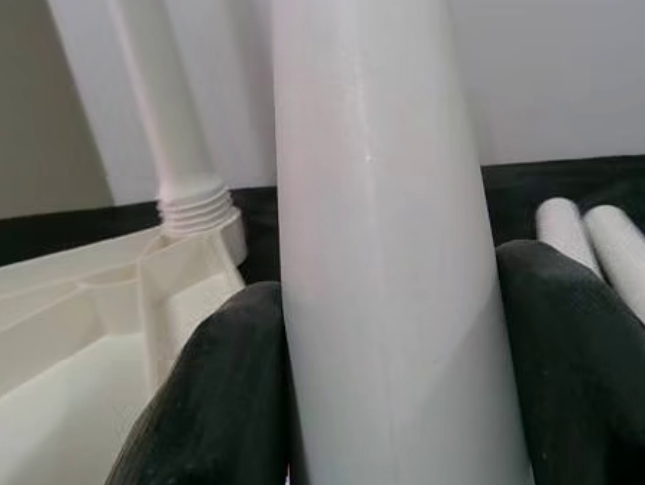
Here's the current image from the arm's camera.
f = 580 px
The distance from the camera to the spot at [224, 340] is 2.8 inches.
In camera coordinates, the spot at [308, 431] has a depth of 3.0 inches.
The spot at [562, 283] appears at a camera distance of 2.8 inches.
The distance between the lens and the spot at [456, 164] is 3.2 inches.
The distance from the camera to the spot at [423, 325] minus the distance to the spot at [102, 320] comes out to -11.4 inches.
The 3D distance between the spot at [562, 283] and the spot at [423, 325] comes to 0.7 inches.
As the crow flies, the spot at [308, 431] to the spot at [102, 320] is 12.4 inches.
